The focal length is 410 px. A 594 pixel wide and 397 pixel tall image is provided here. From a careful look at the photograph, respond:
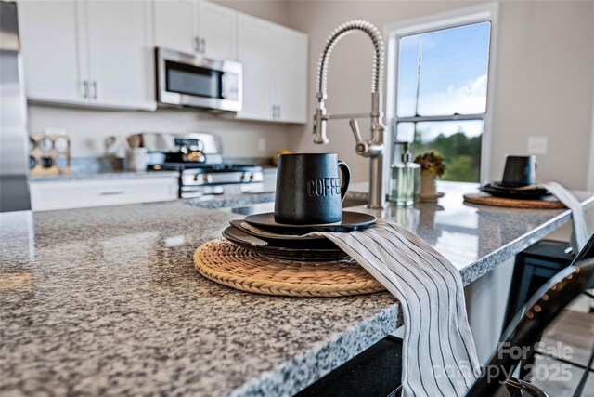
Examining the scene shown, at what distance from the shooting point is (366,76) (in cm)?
399

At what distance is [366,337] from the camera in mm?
426

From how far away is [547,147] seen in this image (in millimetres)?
2975

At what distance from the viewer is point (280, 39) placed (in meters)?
4.14

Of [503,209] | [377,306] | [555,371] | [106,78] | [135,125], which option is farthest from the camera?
[135,125]

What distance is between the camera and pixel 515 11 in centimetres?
307

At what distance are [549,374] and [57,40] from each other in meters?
3.44

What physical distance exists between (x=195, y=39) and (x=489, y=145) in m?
2.57

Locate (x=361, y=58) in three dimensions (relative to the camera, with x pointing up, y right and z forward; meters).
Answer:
(1.38, 0.64, 4.03)

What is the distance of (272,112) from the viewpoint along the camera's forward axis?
412 centimetres

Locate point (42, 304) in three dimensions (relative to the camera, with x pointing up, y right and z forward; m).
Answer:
(-0.12, -0.28, 0.46)

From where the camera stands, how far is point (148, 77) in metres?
3.17

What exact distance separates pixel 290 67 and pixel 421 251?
3.94 metres

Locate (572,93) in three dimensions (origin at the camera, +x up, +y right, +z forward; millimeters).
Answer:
(734, 1925, 2859)

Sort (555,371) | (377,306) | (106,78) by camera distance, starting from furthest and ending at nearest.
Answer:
(106,78), (555,371), (377,306)

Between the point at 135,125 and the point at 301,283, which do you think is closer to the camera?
the point at 301,283

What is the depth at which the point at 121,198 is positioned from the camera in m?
2.85

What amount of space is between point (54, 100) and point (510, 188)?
9.18 ft

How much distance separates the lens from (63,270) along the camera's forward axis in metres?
0.59

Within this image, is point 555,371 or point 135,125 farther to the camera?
point 135,125

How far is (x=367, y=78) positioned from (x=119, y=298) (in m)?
3.84

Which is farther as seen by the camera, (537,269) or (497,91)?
(497,91)

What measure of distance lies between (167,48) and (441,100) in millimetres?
2359
